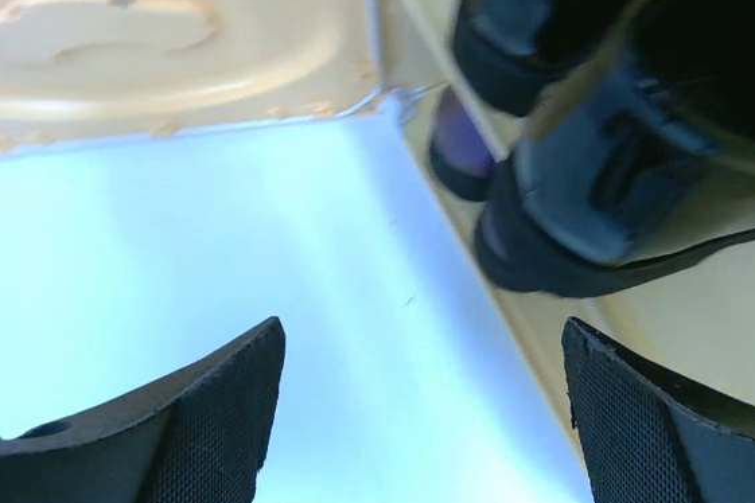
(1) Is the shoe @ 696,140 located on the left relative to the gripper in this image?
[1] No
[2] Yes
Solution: 1
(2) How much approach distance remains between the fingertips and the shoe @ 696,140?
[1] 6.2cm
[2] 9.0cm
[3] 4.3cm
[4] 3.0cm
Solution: 4
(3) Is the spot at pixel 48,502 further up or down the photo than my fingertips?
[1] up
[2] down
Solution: 2
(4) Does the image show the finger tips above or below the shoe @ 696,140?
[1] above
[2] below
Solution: 2
